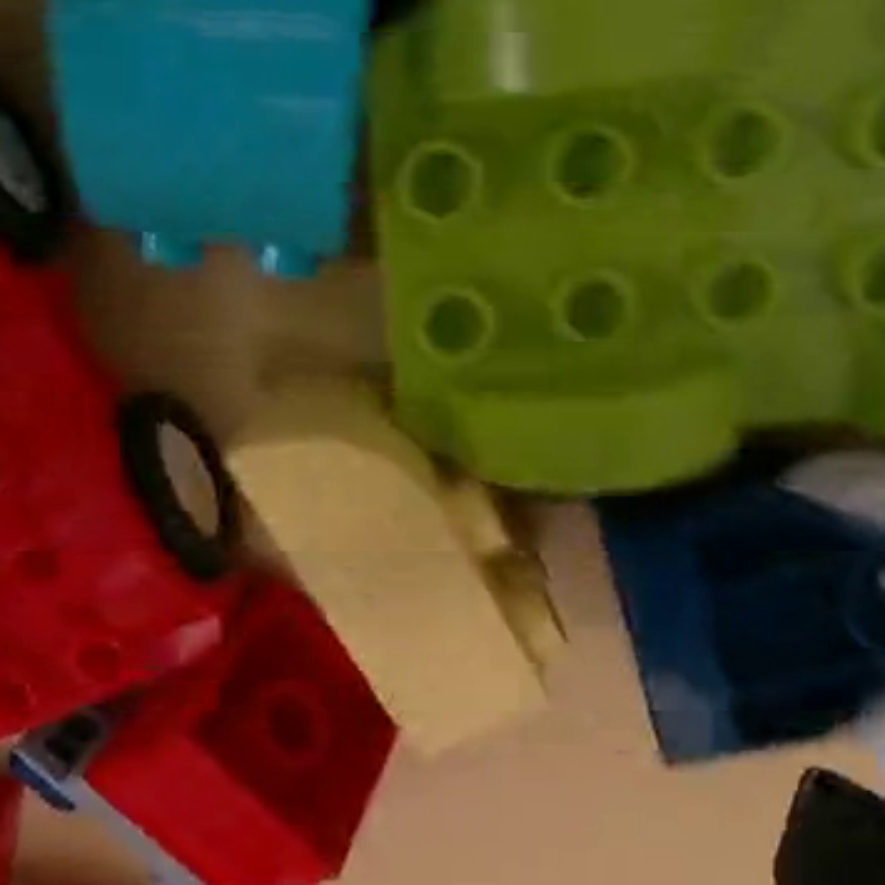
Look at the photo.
**Do you know how far the fingertips are from the pale yellow block located at [385, 572]?**
0.035 meters

